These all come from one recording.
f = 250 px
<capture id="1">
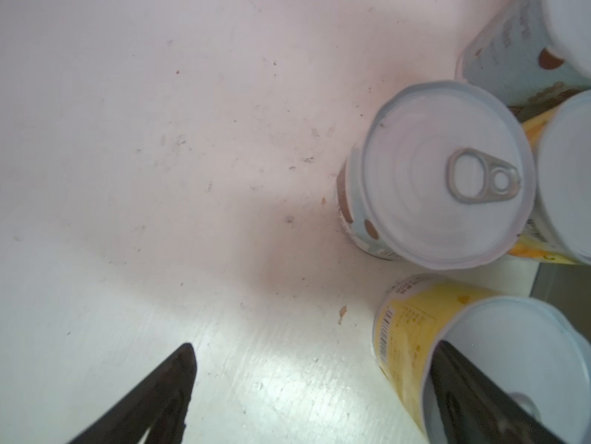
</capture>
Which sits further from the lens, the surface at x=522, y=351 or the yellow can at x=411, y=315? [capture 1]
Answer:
The yellow can at x=411, y=315 is more distant.
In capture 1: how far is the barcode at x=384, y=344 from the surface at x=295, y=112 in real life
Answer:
About 0.140 m, straight-line.
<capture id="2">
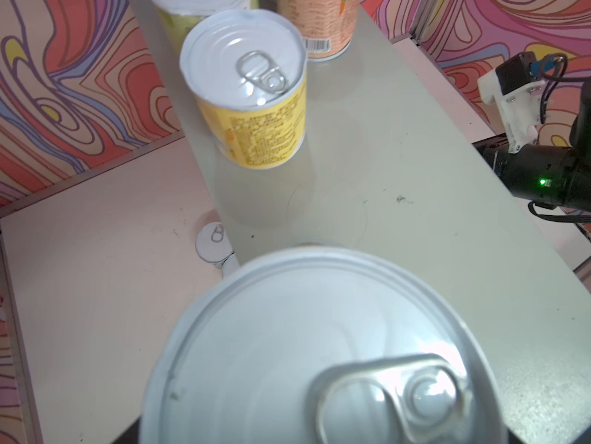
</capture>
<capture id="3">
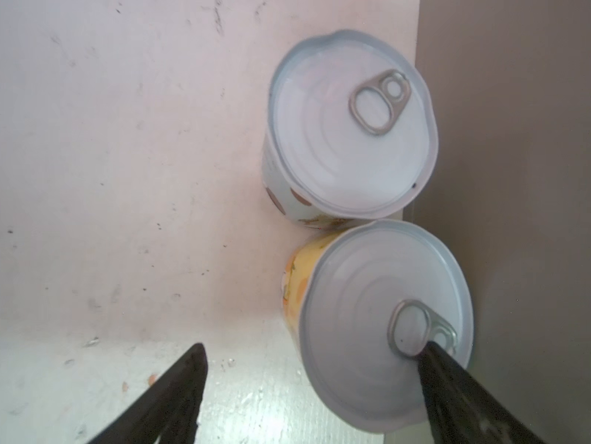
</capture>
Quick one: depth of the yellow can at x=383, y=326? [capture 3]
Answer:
The depth is 0.096 m.
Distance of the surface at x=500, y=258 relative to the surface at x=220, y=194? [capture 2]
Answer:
They're about 0.212 m apart.
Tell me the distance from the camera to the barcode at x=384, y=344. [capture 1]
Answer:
It's roughly 0.132 m from the lens.
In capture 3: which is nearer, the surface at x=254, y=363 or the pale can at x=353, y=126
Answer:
I'd say the pale can at x=353, y=126.
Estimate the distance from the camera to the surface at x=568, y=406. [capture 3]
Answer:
It's roughly 0.070 m from the lens.
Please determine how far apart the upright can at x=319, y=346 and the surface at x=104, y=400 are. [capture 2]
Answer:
I'd say 0.573 m.
